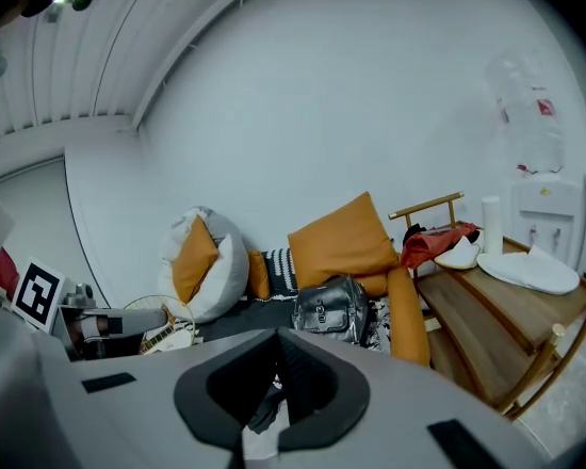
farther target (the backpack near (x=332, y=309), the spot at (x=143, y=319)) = backpack near (x=332, y=309)
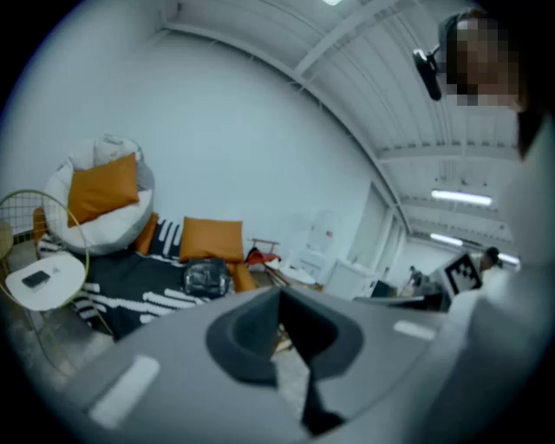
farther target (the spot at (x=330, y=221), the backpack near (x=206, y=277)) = spot at (x=330, y=221)
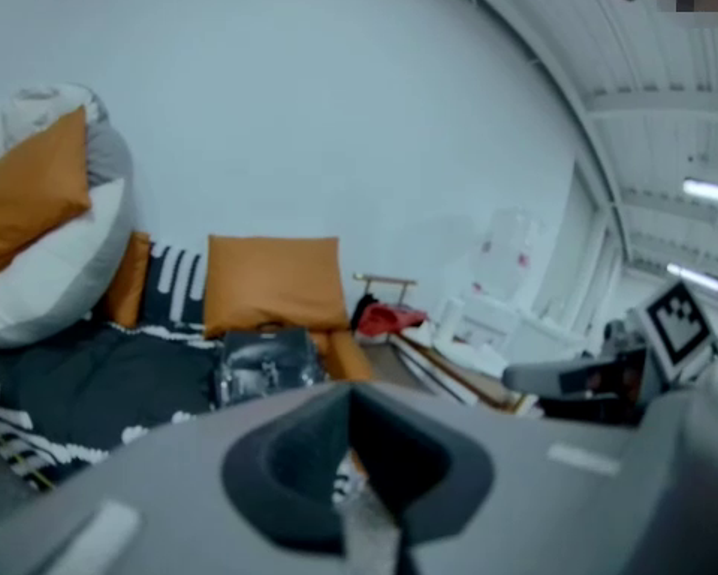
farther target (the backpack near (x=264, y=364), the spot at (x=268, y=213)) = spot at (x=268, y=213)
